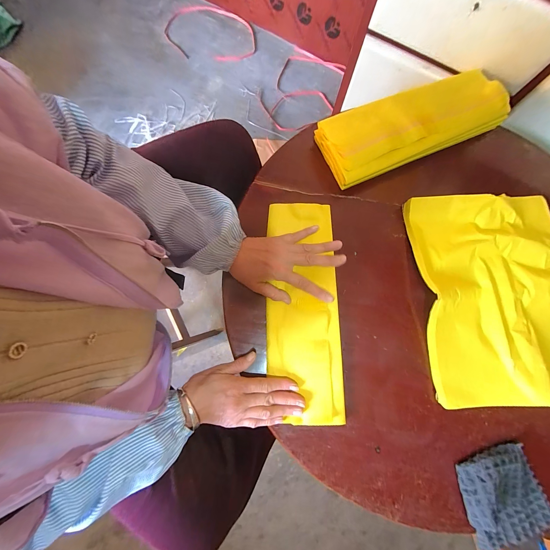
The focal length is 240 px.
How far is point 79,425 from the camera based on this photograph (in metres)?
0.188

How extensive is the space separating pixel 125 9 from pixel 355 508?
2346 millimetres

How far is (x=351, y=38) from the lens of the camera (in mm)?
994

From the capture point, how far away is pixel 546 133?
1.639ft

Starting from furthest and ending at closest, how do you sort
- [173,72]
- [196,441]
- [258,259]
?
[173,72] → [196,441] → [258,259]

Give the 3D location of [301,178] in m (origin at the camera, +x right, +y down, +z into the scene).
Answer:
(0.050, -0.183, 0.450)

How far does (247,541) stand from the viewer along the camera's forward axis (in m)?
0.775

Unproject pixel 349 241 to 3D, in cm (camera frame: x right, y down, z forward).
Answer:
(13.4, -6.0, 42.7)

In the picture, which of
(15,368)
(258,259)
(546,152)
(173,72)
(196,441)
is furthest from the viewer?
(173,72)

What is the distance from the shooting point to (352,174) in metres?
0.414

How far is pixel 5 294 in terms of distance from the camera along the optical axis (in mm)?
155

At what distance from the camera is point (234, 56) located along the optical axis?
1115 mm

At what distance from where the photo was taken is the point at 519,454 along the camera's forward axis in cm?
35.9

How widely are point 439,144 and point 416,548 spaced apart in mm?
1151

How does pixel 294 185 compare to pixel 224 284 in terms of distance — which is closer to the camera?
pixel 224 284

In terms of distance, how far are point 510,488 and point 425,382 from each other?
17.4 cm

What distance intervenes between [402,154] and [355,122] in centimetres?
10.2

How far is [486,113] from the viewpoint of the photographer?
0.446 meters

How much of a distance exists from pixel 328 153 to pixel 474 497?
576 mm

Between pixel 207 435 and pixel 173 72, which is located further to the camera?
pixel 173 72

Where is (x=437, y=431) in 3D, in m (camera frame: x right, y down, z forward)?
(0.255, 0.246, 0.373)

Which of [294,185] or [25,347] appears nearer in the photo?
[25,347]

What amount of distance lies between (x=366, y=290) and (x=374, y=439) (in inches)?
9.09
